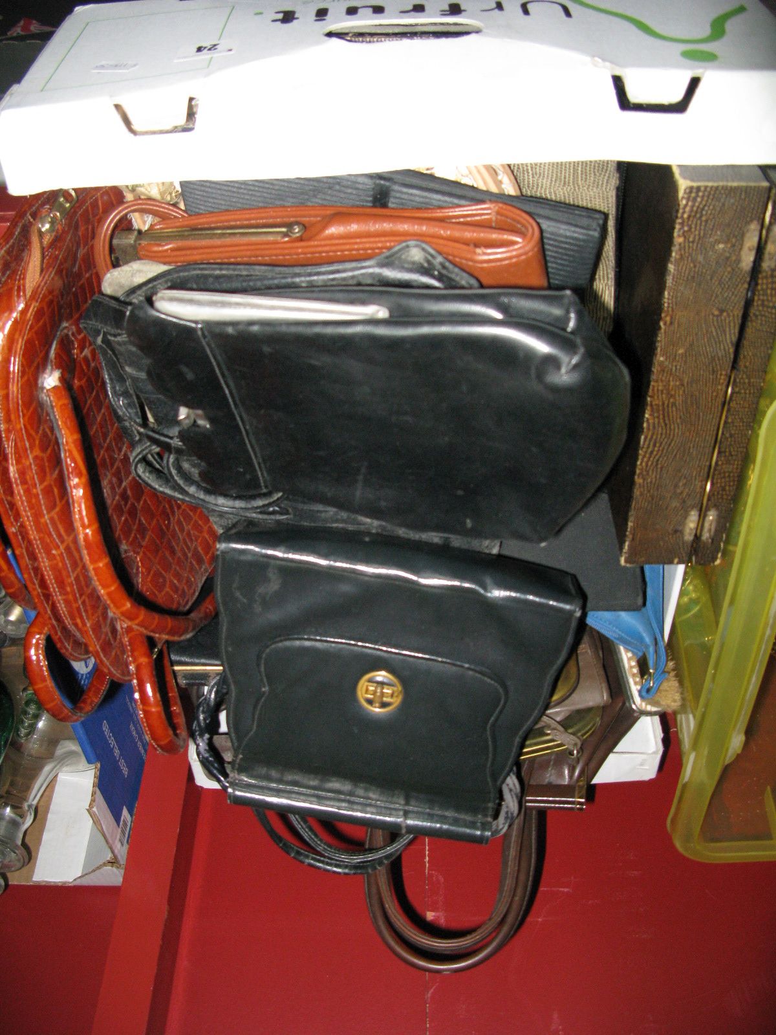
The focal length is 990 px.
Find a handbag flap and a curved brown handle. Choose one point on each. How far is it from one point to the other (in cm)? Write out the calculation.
Handbag flap: at (384, 674), depth ≈ 67.4 cm
Curved brown handle: at (96, 533), depth ≈ 64.0 cm
Gap in the image plane ≈ 21.1 cm
Depth gap = 67.4 - 64.0 = 3.4 cm
Total distance = √(gap in the image plane² + depth gap²) = √(21.1² + 3.4²) = 21.4 cm
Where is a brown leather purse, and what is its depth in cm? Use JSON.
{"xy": [341, 238], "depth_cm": 57.8}
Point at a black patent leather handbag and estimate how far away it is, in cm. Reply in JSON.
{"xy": [377, 408], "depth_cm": 56.4}
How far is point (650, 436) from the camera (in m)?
0.65
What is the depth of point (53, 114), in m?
0.57
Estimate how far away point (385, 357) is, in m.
0.53
